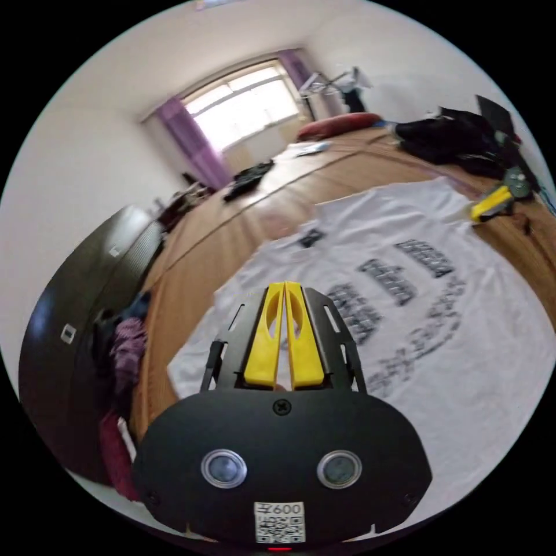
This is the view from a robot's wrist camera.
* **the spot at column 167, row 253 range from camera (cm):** 128.7
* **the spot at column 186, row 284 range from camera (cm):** 69.6
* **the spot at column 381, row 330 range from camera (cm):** 26.1
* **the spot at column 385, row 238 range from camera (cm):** 36.6
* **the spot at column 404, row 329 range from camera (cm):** 24.1
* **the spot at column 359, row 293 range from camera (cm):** 32.2
